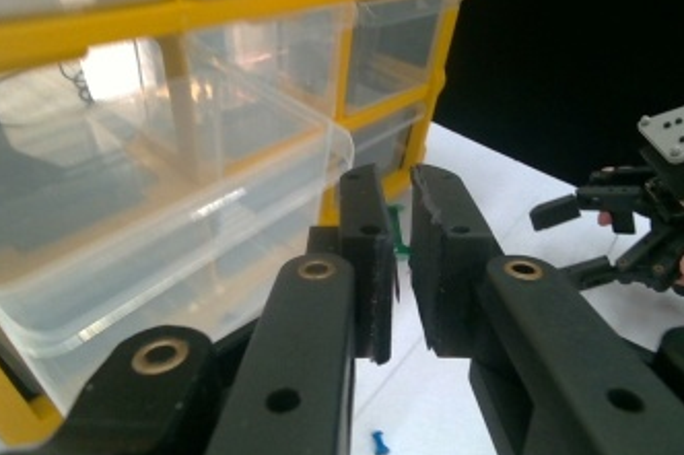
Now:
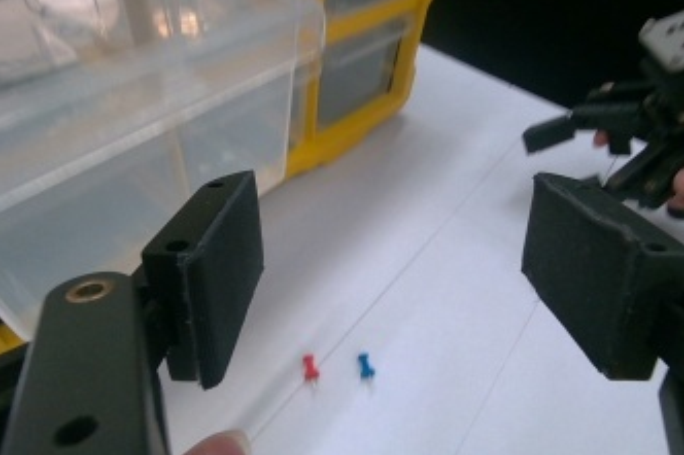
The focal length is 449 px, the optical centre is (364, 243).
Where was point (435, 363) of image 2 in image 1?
[448, 441]
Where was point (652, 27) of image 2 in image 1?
[648, 121]
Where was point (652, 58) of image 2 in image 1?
[652, 147]
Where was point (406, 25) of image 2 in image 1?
[418, 113]
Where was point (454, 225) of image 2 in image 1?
hidden
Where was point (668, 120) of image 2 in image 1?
[670, 204]
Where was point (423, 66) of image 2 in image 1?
[433, 142]
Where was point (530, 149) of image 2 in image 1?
[537, 227]
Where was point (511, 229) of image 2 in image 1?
hidden
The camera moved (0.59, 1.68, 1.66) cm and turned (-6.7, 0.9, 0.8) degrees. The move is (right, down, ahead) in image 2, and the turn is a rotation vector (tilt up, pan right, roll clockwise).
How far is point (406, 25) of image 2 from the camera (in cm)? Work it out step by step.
Same point in image 1: (418, 113)
Lens distortion: small
Without the rotation = (418, 113) rotated by (6.7, -0.9, -0.8) degrees = (411, 53)
Shift in y = 53 - 25 = 28 px
Pixels from centre = 53 - 243 = -190 px
Depth = (focal length × move down - pixels from centre × move ahead) / shift = (449 × 1.68 - (-190) × 1.66) / 28 = (754.32 - (-315.4)) / 28 = 1069.72 / 28 = 38.2 cm
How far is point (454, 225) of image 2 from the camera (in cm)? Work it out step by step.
Same point in image 1: hidden, so can't triangulate
Depth ≈ 36.8 cm
